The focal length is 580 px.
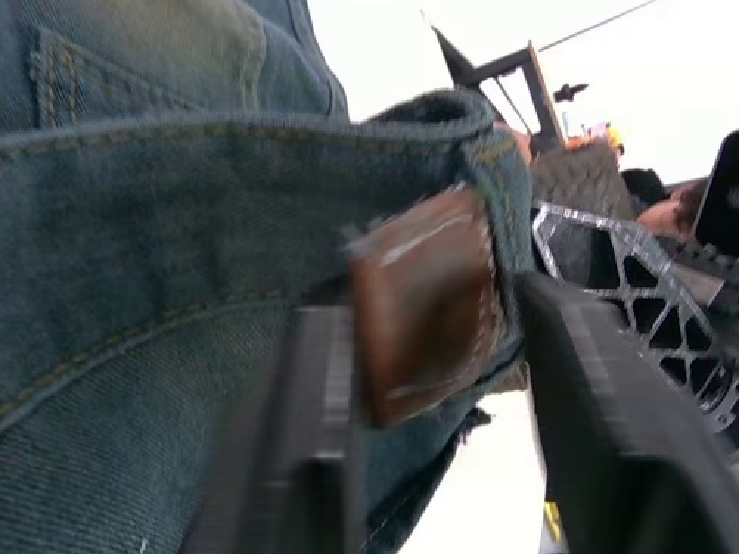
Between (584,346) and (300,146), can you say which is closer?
(584,346)

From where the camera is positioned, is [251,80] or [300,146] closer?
[300,146]

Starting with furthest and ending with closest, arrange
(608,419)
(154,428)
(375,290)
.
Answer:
(154,428)
(375,290)
(608,419)

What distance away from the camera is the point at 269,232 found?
121 millimetres

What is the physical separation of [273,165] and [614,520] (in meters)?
0.082

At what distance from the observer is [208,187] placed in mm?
116

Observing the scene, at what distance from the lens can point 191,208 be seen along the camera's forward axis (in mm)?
116

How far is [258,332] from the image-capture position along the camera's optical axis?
0.126 metres

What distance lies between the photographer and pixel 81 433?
110mm

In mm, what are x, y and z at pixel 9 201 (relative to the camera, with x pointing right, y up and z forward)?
(-61, 13, 101)

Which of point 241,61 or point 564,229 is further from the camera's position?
point 241,61

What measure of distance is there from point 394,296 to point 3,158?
71mm

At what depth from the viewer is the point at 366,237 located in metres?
0.093

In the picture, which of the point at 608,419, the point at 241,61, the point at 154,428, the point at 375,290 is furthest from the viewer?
the point at 241,61

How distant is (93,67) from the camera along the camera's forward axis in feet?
0.471

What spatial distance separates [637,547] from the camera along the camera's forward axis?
0.064 metres

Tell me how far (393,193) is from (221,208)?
3.5 cm

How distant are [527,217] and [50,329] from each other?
9.0 centimetres

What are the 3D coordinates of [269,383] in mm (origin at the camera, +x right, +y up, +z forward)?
(-12, -13, 71)

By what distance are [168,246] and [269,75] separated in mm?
126

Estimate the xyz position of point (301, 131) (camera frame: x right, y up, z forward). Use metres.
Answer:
(-0.012, 0.026, 0.104)

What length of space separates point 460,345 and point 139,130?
0.070 meters

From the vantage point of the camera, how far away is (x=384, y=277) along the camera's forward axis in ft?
0.298
